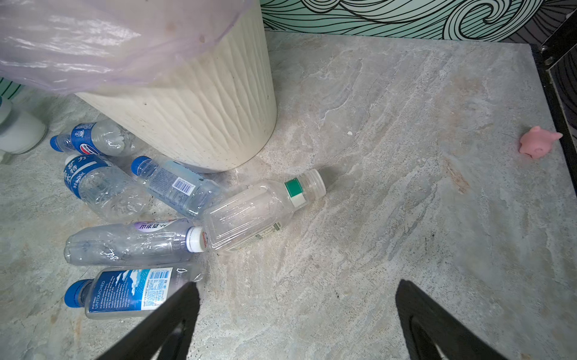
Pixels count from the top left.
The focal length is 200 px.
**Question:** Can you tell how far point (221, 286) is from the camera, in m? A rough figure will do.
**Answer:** 0.28 m

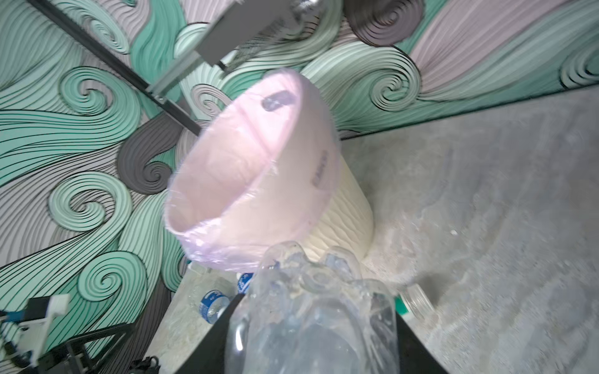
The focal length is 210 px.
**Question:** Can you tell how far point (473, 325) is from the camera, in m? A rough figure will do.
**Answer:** 0.29 m

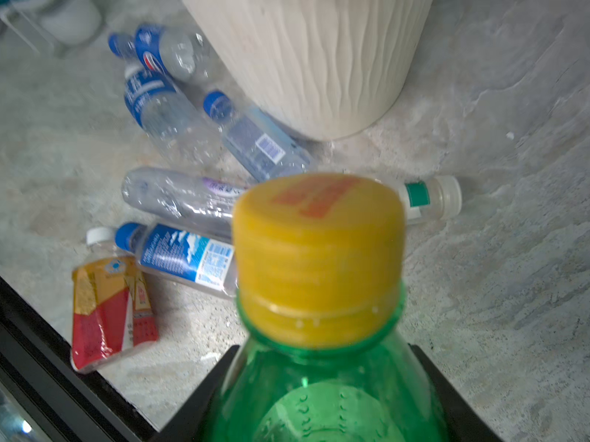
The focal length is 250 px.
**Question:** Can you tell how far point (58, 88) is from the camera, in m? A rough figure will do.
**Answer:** 0.43 m

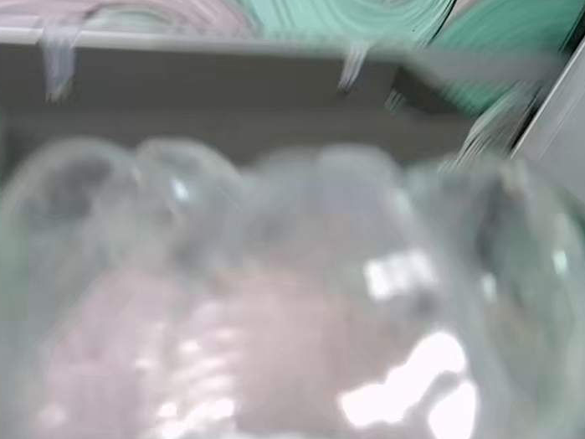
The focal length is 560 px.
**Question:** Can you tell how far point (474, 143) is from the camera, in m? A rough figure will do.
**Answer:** 0.84 m

